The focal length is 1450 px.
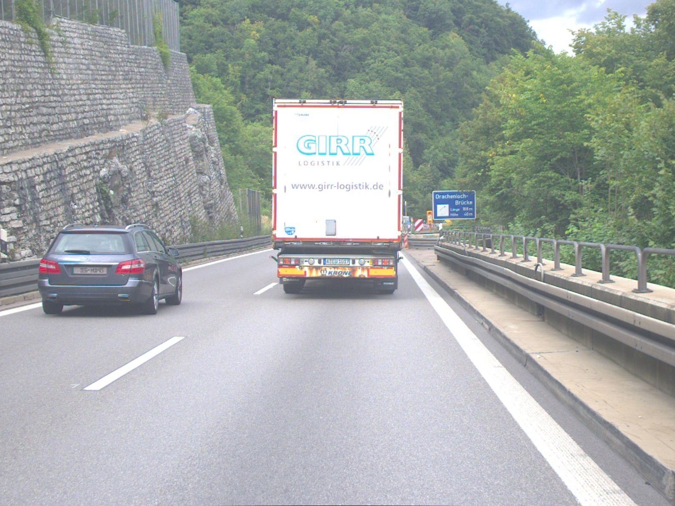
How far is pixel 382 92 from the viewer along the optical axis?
2734 cm

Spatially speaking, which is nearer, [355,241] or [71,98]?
[355,241]

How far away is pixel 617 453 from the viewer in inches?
380

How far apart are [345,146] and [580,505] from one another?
19888mm

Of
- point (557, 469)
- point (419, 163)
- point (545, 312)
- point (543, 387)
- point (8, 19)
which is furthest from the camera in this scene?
point (8, 19)

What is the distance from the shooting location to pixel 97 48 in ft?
158

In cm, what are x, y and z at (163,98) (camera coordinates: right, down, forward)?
(-744, -659, 6183)

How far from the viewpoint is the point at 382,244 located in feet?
90.3

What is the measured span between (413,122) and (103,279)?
8109 mm

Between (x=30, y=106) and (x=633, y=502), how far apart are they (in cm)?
3049

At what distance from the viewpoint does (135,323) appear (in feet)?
69.5

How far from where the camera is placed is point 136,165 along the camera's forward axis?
4524 cm

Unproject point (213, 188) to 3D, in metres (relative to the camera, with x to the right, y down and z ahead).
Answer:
(-6.07, -3.16, 70.73)

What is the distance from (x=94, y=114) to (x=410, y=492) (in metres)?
38.1

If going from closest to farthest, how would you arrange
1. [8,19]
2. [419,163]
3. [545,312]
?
[545,312] < [419,163] < [8,19]

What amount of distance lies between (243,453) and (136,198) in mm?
35955

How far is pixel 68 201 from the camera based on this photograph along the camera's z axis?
116 ft

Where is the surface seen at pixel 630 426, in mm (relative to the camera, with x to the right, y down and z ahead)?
(2000, 1184, 9901)

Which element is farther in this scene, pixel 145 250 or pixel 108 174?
pixel 108 174

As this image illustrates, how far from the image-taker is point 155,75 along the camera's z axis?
60.5 m

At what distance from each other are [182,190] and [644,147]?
82.7 ft

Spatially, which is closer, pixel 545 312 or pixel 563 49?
pixel 545 312

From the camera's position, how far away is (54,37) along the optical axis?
41.4 meters
